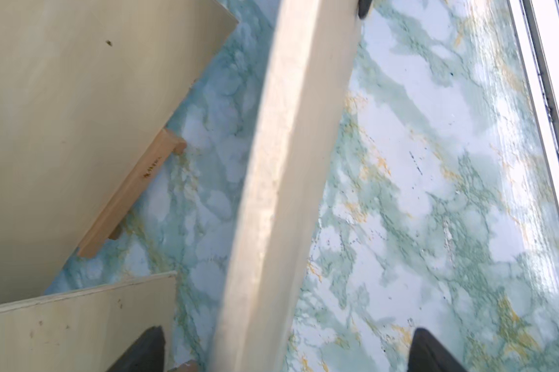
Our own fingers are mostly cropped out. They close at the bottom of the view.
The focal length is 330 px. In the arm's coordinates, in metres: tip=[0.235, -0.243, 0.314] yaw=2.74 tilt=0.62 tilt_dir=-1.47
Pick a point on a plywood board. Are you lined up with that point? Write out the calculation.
Plywood board: at (7, 38)
Spot straight below the gripper: (363, 225)
Error right in the picture ≈ -0.274 m
Error up in the picture ≈ 0.160 m
Picture right, in the arm's axes = (cos(yaw), sin(yaw)) = (cos(2.74), sin(2.74)) = (-0.920, 0.391)
Picture up, in the arm's axes = (-sin(yaw), cos(yaw)) = (-0.391, -0.920)
Move = error right * picture right + error up * picture up = -0.274 * (-0.920, 0.391) + 0.160 * (-0.391, -0.920) = (0.190, -0.254) m
Goal = tip + move = (0.235, -0.243) + (0.190, -0.254) = (0.425, -0.497) m
Distance to move = sqrt(0.190^2 + (-0.254)^2) = 0.317 m
Lined up (within 0.02 m)? 0.317 >= 0.02, so no
